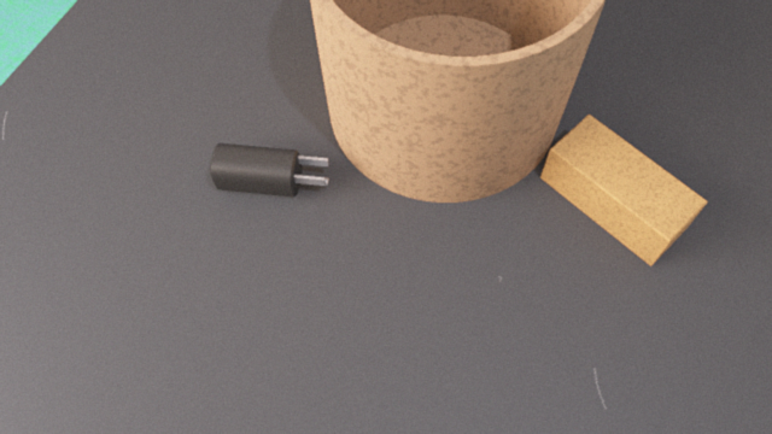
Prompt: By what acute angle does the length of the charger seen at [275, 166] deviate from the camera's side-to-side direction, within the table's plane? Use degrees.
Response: 7

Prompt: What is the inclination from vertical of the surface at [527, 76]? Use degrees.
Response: 1

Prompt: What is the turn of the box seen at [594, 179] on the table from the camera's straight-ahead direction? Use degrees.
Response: 43

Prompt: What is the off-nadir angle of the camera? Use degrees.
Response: 28

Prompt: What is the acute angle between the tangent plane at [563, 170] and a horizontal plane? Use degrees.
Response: 90

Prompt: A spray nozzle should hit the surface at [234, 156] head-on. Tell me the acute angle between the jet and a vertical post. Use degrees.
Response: 0

